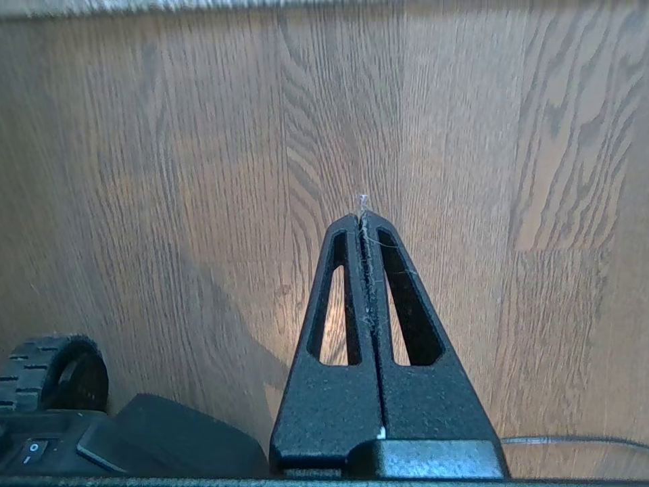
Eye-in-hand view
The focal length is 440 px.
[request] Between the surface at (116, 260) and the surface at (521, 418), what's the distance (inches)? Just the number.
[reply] 21.7
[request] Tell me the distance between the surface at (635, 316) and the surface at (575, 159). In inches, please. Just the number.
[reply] 8.5
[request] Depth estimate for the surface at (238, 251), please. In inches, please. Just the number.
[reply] 20.2
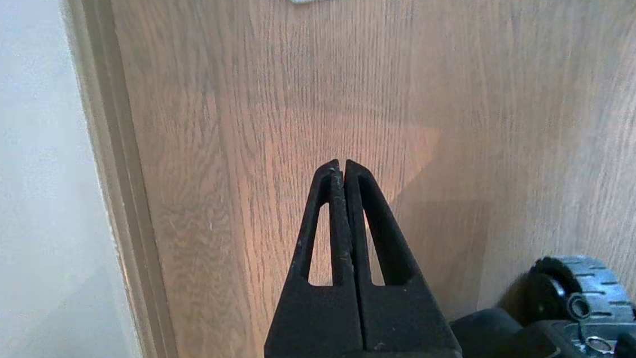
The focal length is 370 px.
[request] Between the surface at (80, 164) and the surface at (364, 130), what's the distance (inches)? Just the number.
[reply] 13.6
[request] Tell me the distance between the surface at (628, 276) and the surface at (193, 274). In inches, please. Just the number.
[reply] 26.3
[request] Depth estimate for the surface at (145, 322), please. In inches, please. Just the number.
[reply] 20.5
